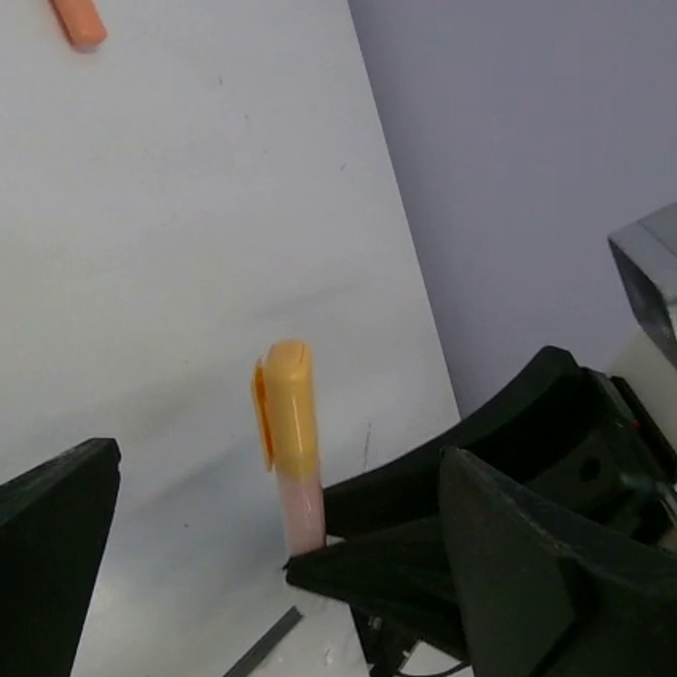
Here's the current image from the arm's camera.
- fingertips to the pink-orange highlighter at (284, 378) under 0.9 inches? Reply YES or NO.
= NO
